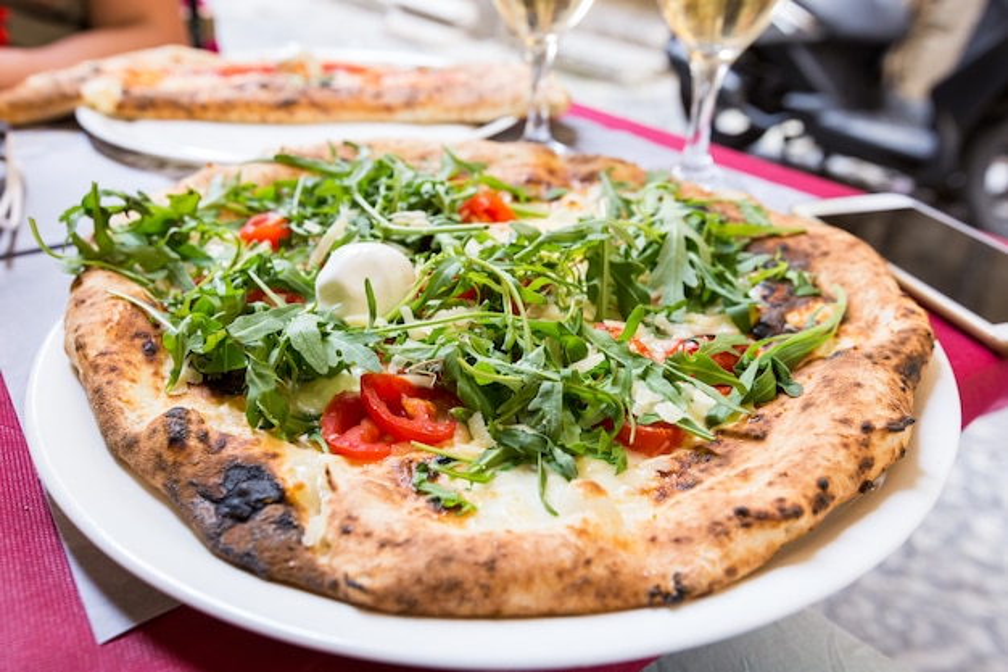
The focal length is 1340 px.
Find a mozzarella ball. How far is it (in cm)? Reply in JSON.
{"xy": [355, 276], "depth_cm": 50.2}
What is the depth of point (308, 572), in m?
0.389
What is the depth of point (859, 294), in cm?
53.5
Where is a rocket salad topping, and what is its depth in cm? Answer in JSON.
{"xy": [461, 313], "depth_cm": 49.9}
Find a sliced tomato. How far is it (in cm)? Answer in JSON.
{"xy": [408, 408], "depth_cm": 46.2}
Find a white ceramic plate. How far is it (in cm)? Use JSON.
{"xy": [272, 136], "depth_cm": 80.0}
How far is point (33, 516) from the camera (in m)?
0.439
